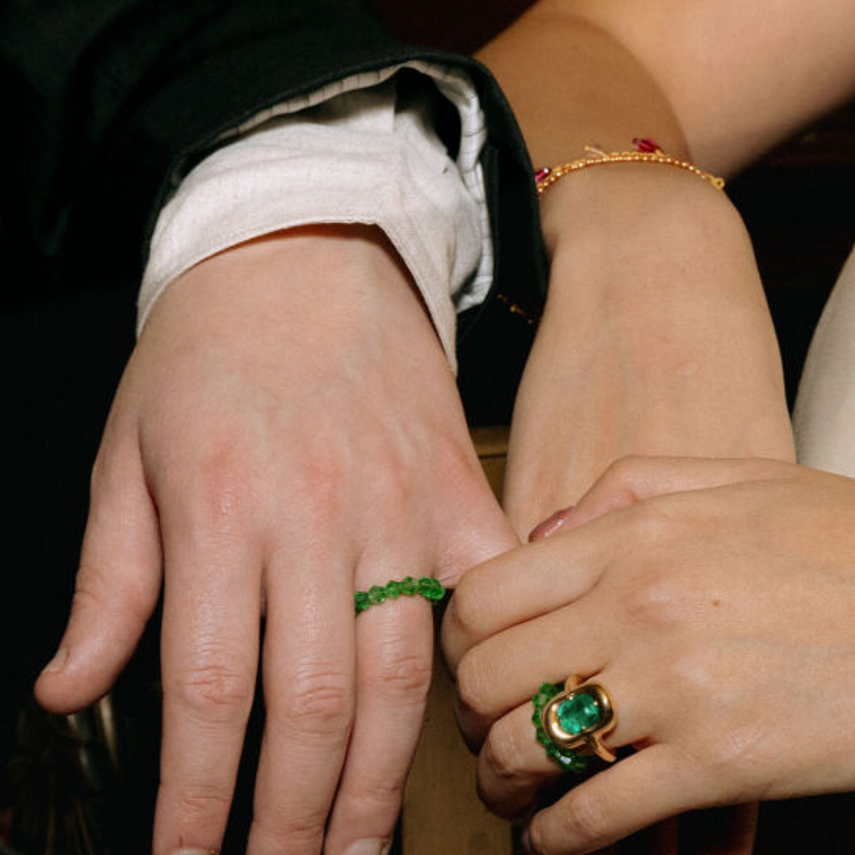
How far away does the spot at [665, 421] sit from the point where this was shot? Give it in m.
0.528 m
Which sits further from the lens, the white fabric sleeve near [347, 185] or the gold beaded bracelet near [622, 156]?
the gold beaded bracelet
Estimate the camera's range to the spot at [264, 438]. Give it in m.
0.476 m
